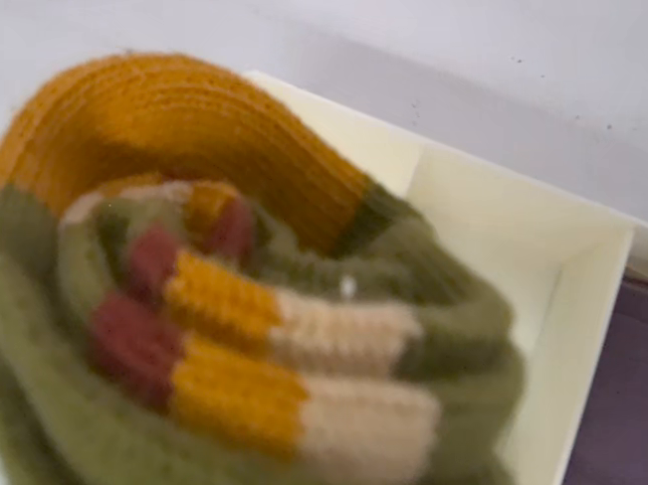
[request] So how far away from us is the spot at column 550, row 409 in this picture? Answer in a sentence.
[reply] The spot at column 550, row 409 has a depth from the camera of 23.8 centimetres.
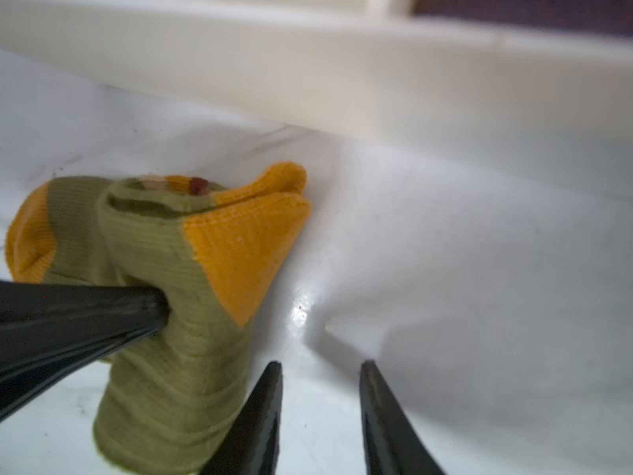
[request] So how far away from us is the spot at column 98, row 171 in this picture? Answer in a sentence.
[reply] The spot at column 98, row 171 has a depth from the camera of 13.3 centimetres.
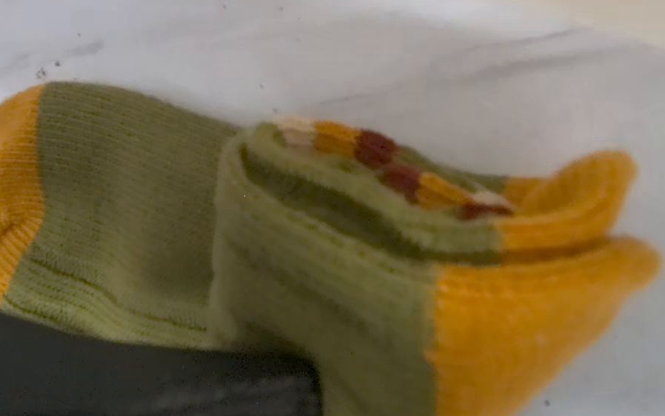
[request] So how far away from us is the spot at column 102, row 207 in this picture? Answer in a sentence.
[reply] The spot at column 102, row 207 has a depth from the camera of 12.5 centimetres.
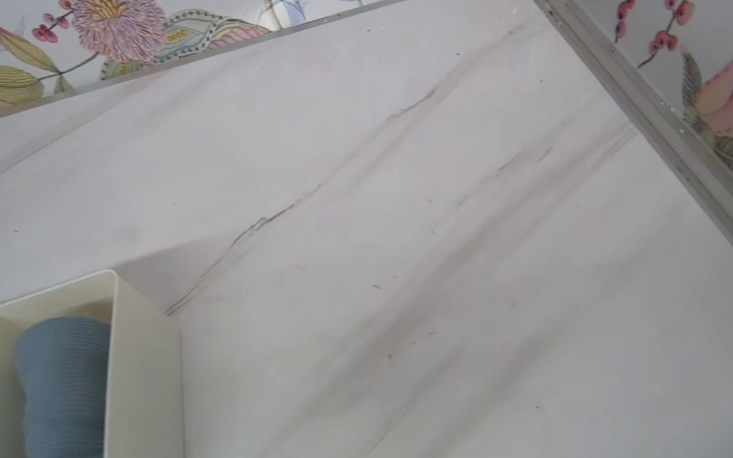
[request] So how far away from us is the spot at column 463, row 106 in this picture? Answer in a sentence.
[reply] The spot at column 463, row 106 has a depth from the camera of 35.8 centimetres.
